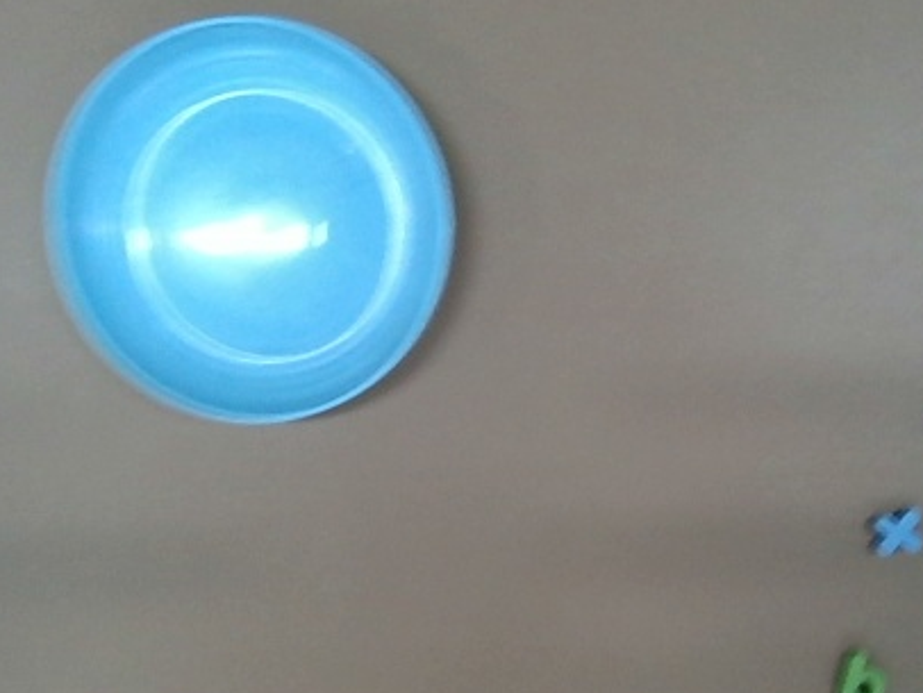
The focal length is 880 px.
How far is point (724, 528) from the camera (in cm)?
49.7
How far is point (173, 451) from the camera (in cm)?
48.1
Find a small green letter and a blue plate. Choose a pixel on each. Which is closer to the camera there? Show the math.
Small green letter: pixel (862, 687), depth ≈ 51.5 cm
Blue plate: pixel (251, 205), depth ≈ 45.7 cm
Compare the depths: 45.7 < 51.5
Answer: blue plate
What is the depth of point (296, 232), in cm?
45.9
